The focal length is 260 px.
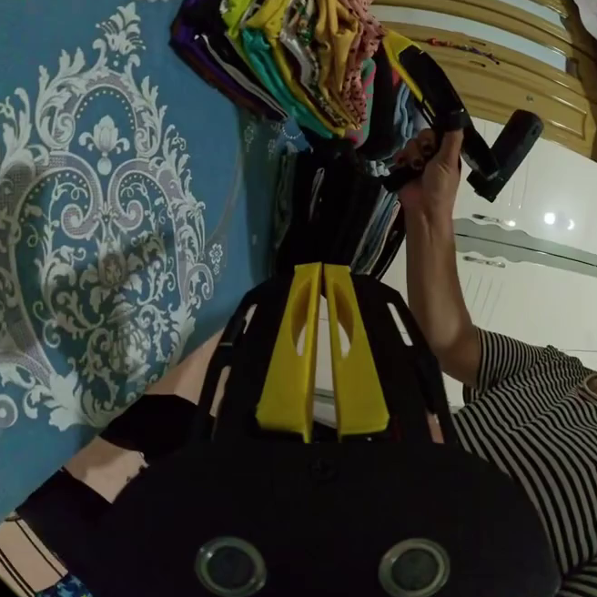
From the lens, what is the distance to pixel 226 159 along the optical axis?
0.575ft

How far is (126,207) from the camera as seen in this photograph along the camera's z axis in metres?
0.105

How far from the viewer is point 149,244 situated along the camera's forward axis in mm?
126

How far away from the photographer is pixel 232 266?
8.72 inches

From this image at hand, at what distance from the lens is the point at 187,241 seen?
0.159m

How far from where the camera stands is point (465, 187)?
1.036 m
